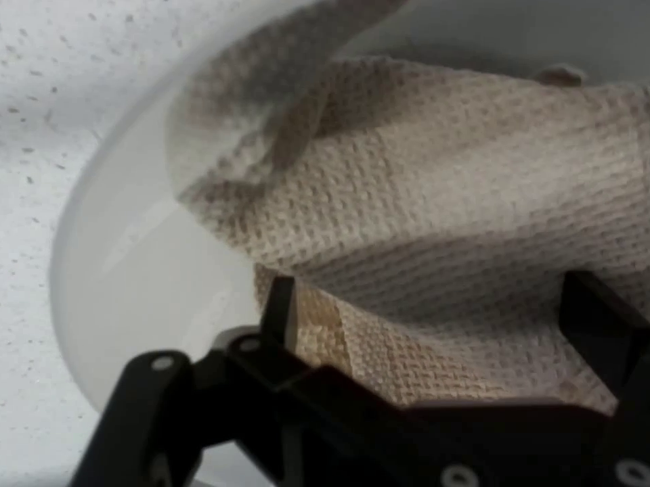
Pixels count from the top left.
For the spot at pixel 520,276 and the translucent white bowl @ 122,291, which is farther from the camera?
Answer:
translucent white bowl @ 122,291
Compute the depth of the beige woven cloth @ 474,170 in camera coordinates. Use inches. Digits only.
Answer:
5.6
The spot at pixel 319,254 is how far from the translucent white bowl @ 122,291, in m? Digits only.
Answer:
0.119
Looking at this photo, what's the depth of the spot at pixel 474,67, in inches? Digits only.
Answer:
6.3
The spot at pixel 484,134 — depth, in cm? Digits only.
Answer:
14.2
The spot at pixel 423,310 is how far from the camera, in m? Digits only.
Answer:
0.156
